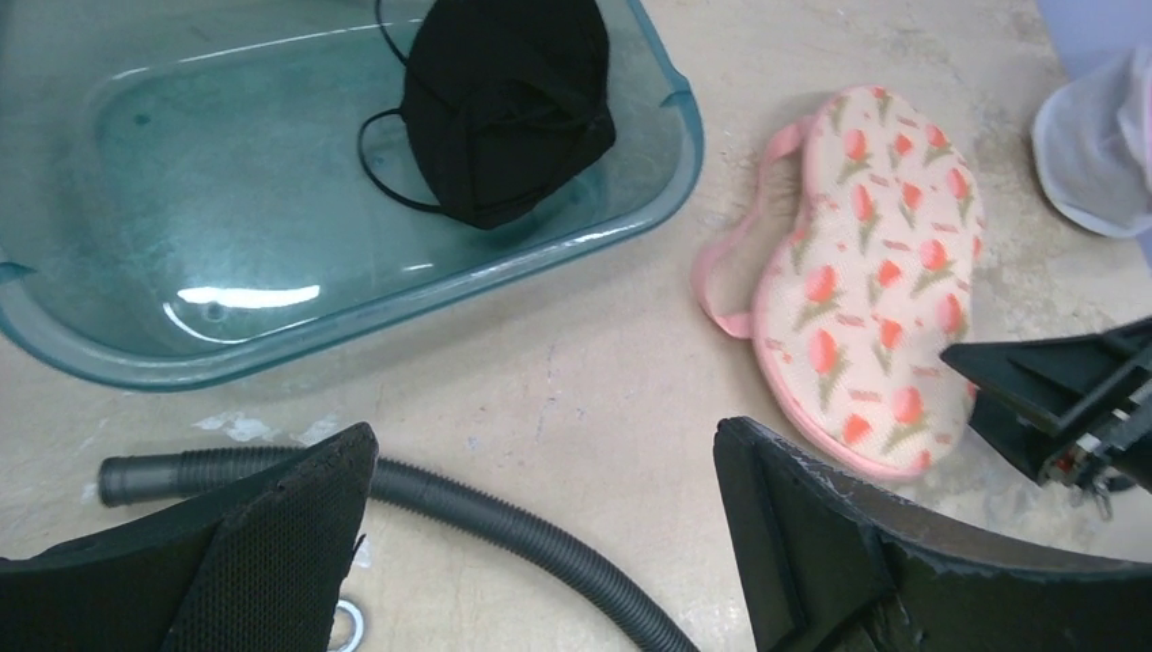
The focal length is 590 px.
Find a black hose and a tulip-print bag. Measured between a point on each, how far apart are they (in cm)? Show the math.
Black hose: pixel (185, 474), depth ≈ 28.6 cm
Tulip-print bag: pixel (861, 302), depth ≈ 40.1 cm
Gap in the image plane ≈ 39.9 cm
Depth gap = 40.1 − 28.6 = 11.5 cm
Total distance = √(gap in the image plane² + depth gap²) = √(39.9² + 11.5²) = 41.5 cm
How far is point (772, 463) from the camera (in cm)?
11.1
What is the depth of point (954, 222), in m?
0.45
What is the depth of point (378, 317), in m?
0.27
